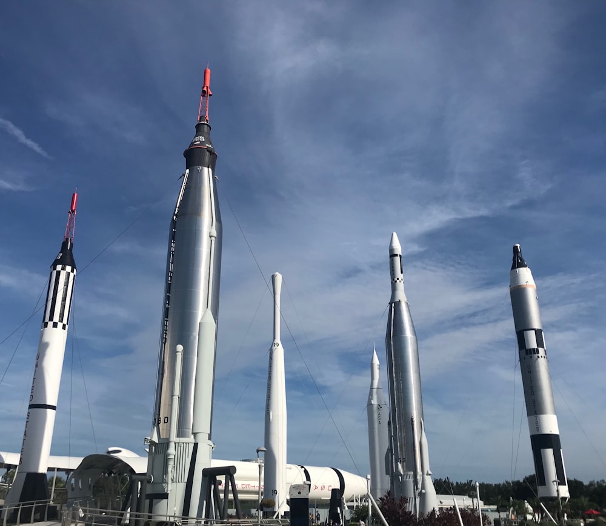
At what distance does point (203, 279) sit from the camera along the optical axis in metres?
27.8

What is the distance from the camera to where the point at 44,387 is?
33.0m

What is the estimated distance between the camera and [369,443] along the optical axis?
44969mm

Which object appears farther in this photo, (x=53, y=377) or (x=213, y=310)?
(x=53, y=377)

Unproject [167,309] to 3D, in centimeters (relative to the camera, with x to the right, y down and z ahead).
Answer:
(-684, 236, 2780)

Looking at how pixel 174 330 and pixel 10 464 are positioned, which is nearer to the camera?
pixel 174 330

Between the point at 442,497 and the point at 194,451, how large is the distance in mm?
53558

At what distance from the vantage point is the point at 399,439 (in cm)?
3681

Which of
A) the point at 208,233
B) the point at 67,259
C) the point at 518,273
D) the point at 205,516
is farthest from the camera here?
the point at 518,273

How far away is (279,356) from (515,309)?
21.0 meters

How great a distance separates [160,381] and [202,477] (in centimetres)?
499

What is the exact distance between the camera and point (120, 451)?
4462 centimetres

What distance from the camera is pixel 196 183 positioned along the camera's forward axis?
30422 millimetres

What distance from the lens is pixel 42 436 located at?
32125 mm

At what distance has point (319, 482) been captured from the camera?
56875 millimetres

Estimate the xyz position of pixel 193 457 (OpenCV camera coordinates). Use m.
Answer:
(-4.88, 8.68, 24.55)

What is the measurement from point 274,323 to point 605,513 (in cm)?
2279

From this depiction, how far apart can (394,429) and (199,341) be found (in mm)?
17507

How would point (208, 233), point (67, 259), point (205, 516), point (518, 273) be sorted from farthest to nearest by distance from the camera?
point (518, 273) → point (67, 259) → point (208, 233) → point (205, 516)

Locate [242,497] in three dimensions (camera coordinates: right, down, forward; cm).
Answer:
(-594, 2311, 5425)

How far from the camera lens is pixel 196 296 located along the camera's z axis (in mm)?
27391

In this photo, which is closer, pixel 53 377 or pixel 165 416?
pixel 165 416

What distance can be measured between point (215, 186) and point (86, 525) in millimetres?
18033
